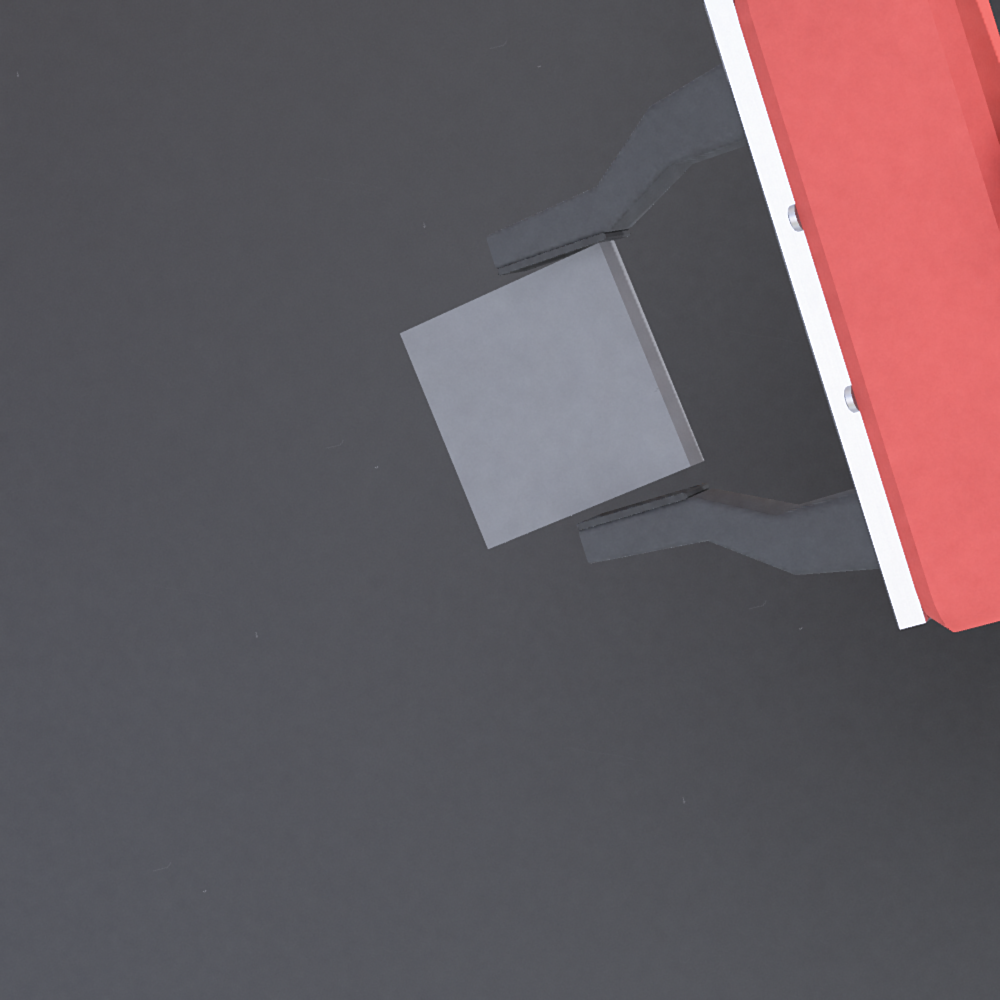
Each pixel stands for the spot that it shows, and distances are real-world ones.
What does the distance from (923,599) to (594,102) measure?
1082mm

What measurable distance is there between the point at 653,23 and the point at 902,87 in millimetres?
1096

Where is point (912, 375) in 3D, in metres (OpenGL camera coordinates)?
(0.073, 0.022, -0.486)

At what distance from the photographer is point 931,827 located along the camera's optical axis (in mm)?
1468

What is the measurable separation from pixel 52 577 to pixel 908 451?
3.488ft

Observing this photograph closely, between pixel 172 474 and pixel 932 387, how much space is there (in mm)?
1058

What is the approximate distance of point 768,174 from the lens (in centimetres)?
49.7

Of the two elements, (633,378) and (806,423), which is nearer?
(633,378)

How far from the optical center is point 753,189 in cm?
153.7

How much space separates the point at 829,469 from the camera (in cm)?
150.6

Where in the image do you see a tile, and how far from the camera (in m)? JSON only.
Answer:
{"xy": [551, 394], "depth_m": 0.527}

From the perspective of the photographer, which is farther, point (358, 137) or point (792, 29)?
point (358, 137)

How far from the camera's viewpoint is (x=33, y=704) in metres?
1.49

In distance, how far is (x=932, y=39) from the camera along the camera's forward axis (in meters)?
0.48

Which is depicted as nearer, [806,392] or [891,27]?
[891,27]

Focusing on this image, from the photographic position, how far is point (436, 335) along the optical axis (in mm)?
535

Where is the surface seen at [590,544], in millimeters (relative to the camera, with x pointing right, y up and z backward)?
(17, -8, -525)

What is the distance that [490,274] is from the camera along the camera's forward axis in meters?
1.53
